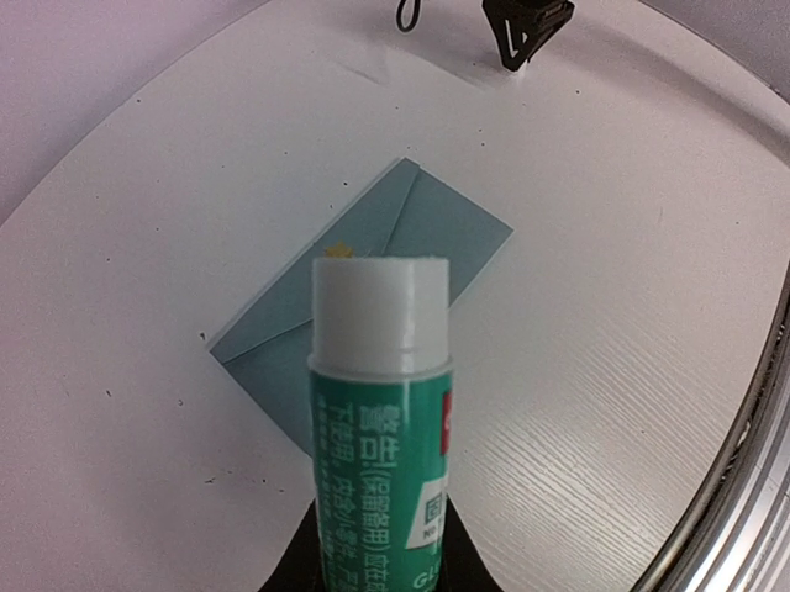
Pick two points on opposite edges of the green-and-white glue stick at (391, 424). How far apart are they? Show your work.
True size ≈ 1.7 cm
Edge pixels: (314, 424), (449, 424)
Size in the image = 449 − 314 = 135 px
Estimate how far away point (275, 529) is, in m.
0.24
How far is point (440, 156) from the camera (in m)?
0.34
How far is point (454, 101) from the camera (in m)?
0.37
